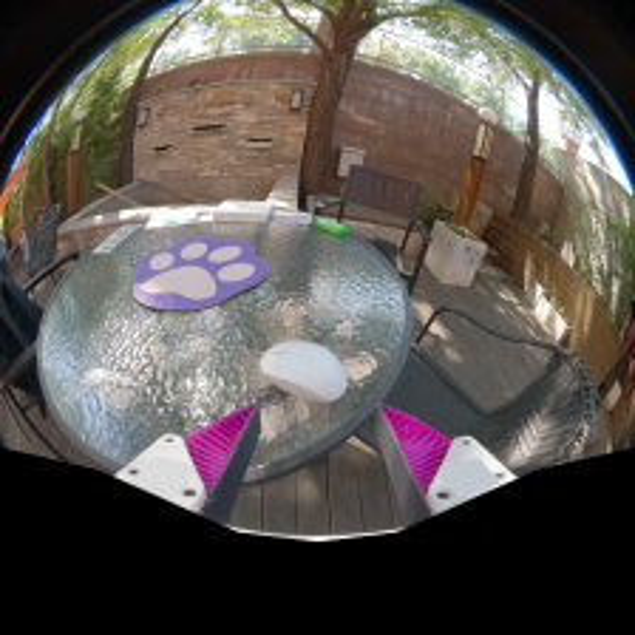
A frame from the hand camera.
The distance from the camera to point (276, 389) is 25.9 centimetres.
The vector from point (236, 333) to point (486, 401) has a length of 150.2 centimetres.
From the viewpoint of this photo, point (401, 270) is 117.4 centimetres away.
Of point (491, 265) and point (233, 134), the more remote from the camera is point (491, 265).
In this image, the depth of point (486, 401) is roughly 117.8 centimetres.
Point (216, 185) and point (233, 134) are 77.0 centimetres apart.
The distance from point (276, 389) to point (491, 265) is 409.8 centimetres.
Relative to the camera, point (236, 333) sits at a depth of 31.2 centimetres.
